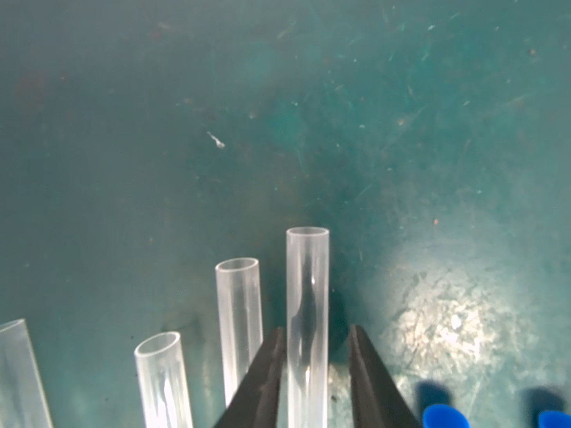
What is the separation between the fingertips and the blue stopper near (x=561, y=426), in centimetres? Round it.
9
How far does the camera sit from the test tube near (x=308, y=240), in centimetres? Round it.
9
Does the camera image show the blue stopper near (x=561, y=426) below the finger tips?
yes
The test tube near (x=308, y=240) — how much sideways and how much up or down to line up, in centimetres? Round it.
0 left and 3 up
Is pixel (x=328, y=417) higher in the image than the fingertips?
no
